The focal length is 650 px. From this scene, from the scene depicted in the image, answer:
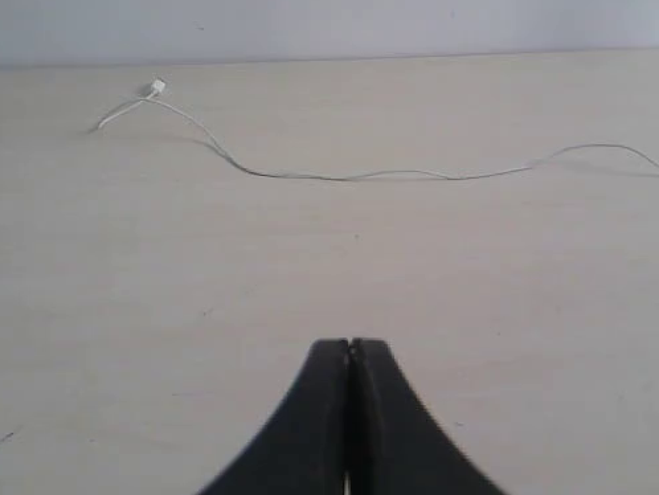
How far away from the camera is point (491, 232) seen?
0.428 m

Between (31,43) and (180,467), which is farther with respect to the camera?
(31,43)

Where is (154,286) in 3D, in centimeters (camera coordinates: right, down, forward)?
(-10.2, 2.3, 38.7)

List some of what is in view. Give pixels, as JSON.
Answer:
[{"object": "cable", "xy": [430, 175]}]

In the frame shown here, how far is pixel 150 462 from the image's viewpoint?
299 mm

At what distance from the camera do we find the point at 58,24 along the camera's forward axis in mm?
605

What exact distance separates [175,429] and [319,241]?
15.4 centimetres

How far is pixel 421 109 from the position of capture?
1.875 ft

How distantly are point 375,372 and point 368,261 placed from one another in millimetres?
303

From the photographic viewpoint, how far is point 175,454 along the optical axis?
0.302m

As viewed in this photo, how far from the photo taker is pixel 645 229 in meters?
0.433

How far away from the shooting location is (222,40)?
63.6 centimetres

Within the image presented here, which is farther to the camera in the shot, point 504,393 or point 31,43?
point 31,43

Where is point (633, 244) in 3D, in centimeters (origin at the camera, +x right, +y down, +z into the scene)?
(19.8, -0.2, 42.2)

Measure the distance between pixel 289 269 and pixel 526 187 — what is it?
192 millimetres

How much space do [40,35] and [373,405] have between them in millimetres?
625

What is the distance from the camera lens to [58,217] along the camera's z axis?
0.437 m

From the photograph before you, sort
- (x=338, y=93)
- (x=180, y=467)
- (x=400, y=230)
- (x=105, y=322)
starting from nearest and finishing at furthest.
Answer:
(x=180, y=467)
(x=105, y=322)
(x=400, y=230)
(x=338, y=93)
